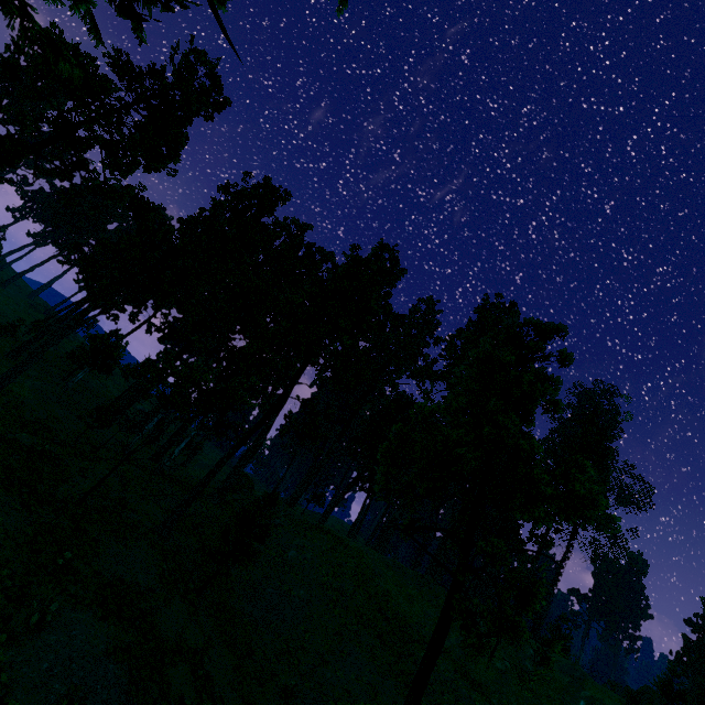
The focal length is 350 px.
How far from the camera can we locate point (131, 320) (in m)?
64.3

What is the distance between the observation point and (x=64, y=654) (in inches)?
385

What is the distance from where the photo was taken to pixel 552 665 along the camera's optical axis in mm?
9617

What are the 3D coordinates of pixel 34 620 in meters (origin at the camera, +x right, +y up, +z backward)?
(-9.07, -7.66, -10.06)

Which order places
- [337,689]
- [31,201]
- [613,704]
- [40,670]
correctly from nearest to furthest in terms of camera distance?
[40,670], [337,689], [613,704], [31,201]

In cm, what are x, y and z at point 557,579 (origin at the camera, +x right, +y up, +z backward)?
(3781, -4186, -6488)

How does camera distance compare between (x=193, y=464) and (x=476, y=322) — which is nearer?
(x=476, y=322)

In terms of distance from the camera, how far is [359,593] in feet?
93.9

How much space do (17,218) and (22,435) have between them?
8059 cm

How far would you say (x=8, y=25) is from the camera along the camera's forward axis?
1633 centimetres

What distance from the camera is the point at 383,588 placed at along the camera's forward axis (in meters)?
32.0

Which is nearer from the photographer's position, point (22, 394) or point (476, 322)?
point (22, 394)

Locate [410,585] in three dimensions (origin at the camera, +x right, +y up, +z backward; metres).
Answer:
(5.77, -23.24, -35.16)

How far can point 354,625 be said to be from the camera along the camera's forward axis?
83.4 ft

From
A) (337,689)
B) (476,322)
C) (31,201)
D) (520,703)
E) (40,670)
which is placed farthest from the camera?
(31,201)

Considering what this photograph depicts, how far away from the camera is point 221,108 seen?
3800 cm

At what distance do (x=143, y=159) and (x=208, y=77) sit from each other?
1205 centimetres

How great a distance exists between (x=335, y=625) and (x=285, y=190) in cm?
3862

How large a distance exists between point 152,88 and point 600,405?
94734 millimetres

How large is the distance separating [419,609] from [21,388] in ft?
132

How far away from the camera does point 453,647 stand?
29.7 metres

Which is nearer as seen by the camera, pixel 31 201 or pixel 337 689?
pixel 337 689

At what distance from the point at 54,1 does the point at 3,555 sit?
2596cm
